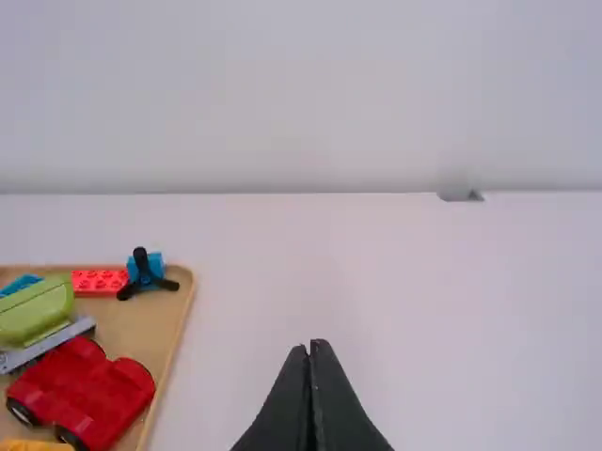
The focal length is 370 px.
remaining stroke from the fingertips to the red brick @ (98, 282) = 0.236m
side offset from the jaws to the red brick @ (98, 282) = Left 0.213m
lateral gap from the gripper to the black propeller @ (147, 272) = Left 0.161m
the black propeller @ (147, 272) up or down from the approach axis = Down
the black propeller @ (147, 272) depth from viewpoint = 0.363m
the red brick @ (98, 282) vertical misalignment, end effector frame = Down 0.137m
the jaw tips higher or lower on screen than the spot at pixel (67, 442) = Higher
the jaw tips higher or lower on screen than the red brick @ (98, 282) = Lower
